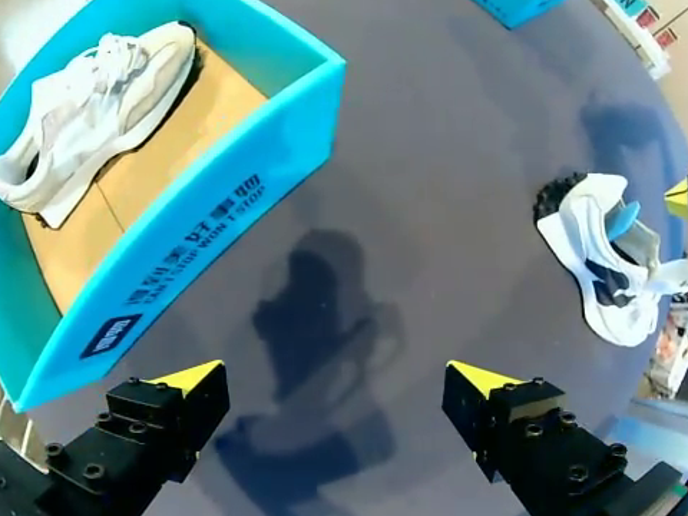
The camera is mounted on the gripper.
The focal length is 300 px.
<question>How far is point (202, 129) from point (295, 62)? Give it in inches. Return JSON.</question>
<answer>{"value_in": 5.9}</answer>
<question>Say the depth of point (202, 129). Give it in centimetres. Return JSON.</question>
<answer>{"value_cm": 27.7}</answer>
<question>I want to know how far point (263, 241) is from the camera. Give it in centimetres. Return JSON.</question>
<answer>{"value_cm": 27.9}</answer>
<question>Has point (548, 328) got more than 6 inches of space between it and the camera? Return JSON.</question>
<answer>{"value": true}</answer>
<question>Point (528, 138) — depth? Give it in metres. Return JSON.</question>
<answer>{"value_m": 0.324}</answer>
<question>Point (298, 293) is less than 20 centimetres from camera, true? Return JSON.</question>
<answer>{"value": false}</answer>
